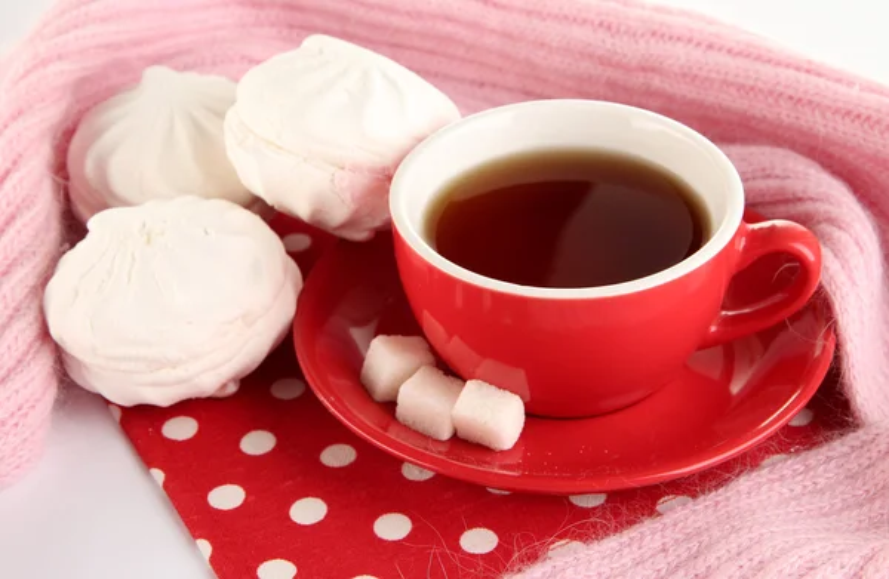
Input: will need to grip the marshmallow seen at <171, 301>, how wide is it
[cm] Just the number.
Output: 6.9
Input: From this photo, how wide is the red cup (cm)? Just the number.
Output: 8.2
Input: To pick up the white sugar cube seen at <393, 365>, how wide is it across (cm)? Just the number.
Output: 1.4
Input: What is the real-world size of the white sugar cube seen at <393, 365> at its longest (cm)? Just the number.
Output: 2.0
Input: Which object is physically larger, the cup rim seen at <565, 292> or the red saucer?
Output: red saucer
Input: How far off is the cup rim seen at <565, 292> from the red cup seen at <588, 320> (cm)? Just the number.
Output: 1.0
